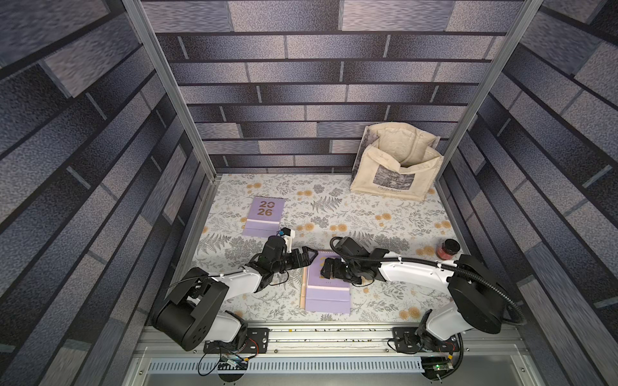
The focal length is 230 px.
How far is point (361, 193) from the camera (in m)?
1.154
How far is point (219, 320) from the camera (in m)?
0.547
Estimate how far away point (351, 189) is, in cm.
117.0
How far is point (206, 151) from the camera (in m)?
1.154
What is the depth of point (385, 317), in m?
0.802
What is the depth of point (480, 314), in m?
0.437
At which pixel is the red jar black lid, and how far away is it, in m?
(449, 247), 0.921 m
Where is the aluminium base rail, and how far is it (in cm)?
(371, 351), 74.6 cm
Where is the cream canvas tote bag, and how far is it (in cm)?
(401, 160), 113.5 cm
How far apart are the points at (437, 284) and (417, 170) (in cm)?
56.4
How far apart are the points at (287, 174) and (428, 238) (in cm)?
73.7
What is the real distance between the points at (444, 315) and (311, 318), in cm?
42.2
